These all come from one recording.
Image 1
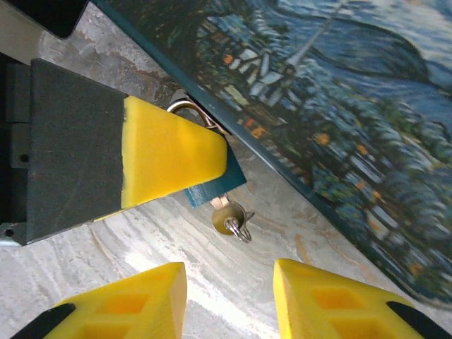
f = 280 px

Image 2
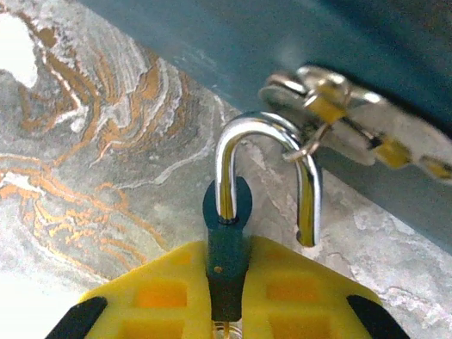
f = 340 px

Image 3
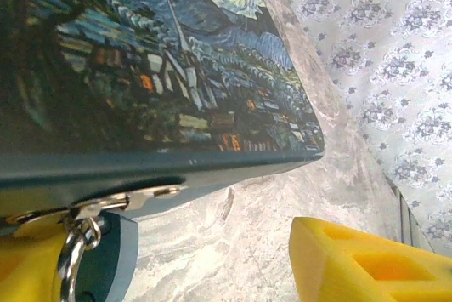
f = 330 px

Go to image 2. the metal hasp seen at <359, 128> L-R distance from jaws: 2.2 centimeters right.
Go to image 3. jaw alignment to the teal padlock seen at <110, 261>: 2.2 centimeters left; 0.7 centimeters down.
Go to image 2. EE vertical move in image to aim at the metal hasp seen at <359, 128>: Up.
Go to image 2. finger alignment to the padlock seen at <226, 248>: 0.0 centimeters left; 1.6 centimeters up.
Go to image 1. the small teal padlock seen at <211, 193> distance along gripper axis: 2.3 centimeters.
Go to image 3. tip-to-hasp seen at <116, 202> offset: 1.5 centimeters left; 2.6 centimeters up; 1.6 centimeters back.
